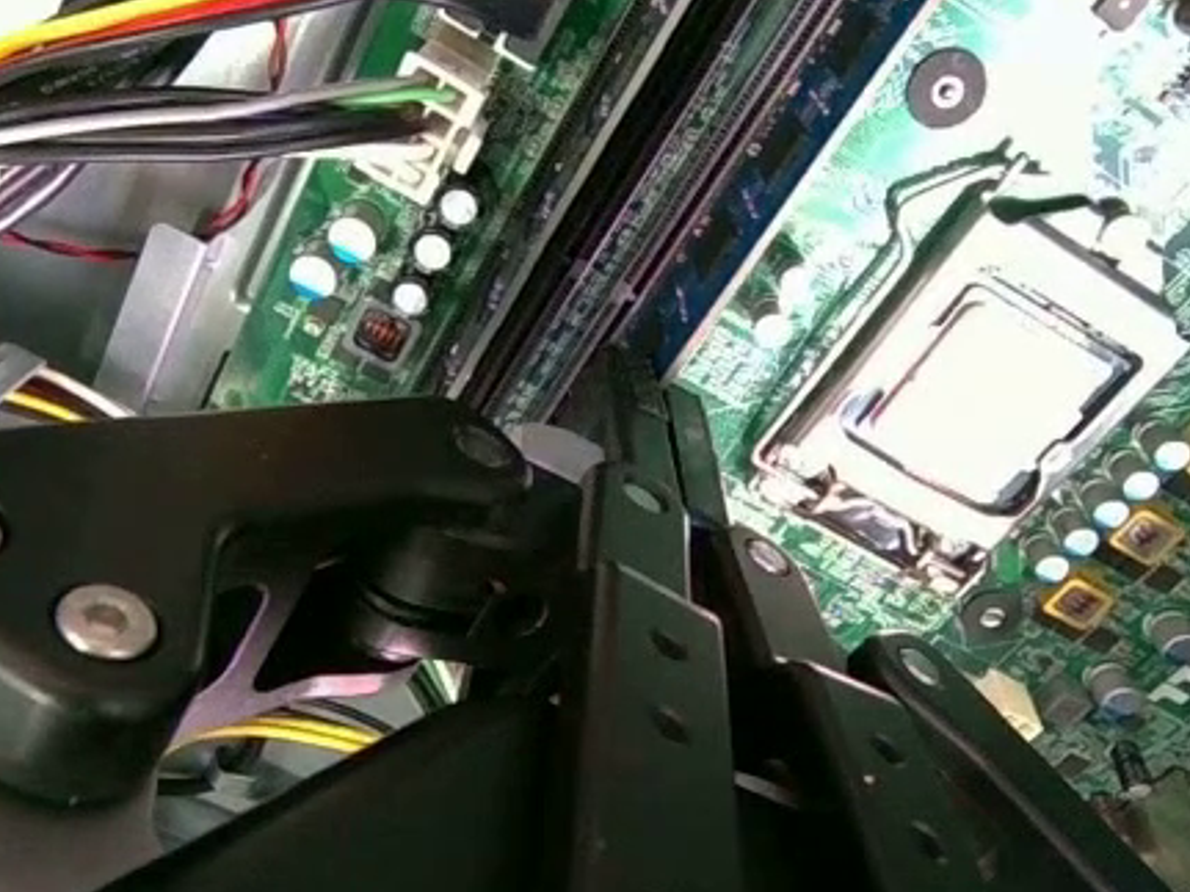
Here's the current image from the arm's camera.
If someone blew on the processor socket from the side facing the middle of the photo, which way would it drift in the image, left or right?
right
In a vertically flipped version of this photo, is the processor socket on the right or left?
right
